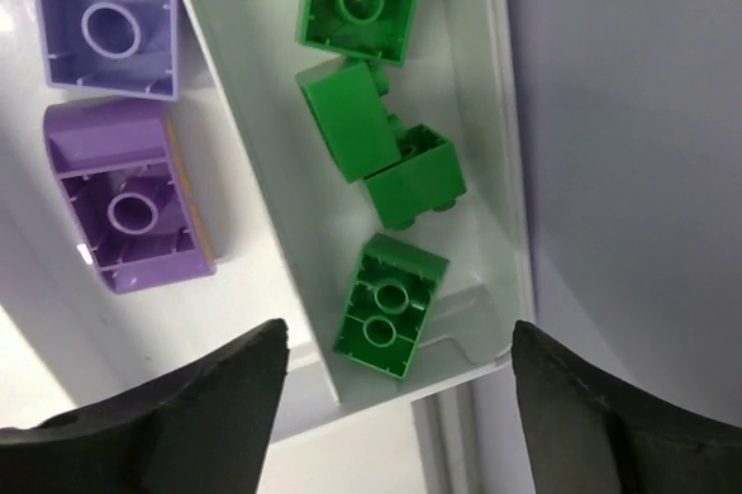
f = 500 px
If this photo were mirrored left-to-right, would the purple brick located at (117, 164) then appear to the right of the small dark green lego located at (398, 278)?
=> yes
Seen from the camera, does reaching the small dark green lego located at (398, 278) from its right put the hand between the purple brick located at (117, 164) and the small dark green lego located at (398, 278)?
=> no
